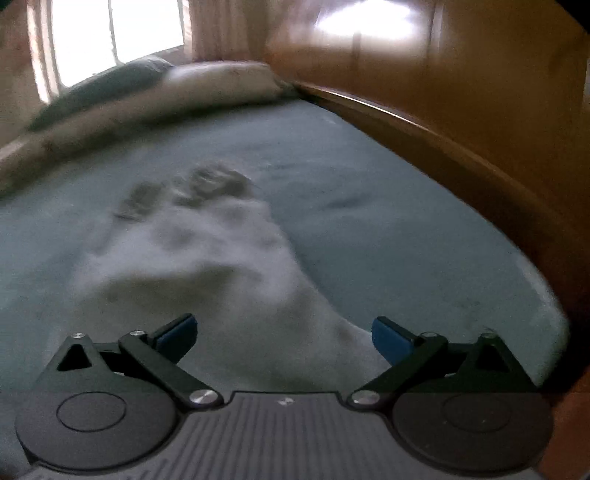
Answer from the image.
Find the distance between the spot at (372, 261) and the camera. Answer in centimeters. Around 22.7cm
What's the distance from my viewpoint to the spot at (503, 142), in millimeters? Around 190mm
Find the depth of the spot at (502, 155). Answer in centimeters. Around 19.6cm
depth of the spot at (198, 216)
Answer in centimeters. Around 26.3cm
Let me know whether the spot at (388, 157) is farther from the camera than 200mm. Yep
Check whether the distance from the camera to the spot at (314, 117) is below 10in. Nope
